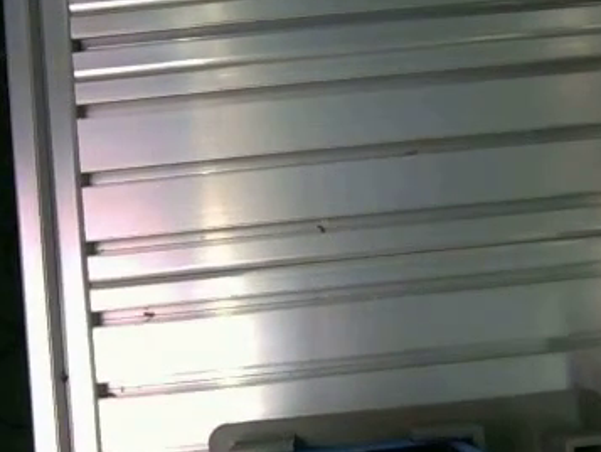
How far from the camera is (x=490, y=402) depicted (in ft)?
1.167

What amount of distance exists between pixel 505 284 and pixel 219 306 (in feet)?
0.533

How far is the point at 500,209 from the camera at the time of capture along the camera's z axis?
383mm

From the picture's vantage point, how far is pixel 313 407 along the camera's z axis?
0.361 m

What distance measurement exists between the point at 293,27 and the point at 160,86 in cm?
8.4

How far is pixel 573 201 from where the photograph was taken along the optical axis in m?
0.384

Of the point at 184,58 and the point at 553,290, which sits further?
the point at 184,58

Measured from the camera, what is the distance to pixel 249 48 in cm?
40.2

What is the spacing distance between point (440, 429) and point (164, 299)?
0.168 meters

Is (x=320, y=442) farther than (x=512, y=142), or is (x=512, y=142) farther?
(x=512, y=142)

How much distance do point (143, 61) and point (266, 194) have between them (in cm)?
10.6

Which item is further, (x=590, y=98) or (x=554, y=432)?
(x=590, y=98)

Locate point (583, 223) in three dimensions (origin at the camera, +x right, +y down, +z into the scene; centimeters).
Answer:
(16.1, -0.1, 37.8)

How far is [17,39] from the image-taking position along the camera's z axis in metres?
0.403

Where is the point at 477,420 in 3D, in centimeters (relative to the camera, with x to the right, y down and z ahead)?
(9.7, 10.6, 35.3)

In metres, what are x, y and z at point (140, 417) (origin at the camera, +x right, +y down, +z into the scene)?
(-0.089, 0.106, 0.363)

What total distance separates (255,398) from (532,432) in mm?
154

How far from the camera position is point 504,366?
36.3 cm

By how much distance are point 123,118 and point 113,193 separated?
0.044 m

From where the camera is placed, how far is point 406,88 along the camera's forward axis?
0.395 metres

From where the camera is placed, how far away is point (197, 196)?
0.386 meters
